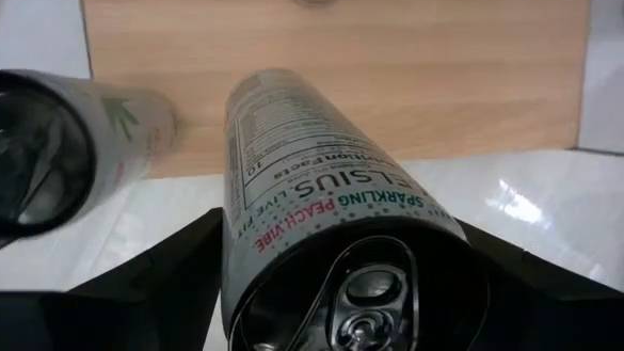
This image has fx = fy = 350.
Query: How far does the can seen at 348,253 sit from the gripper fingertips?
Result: About 41 millimeters.
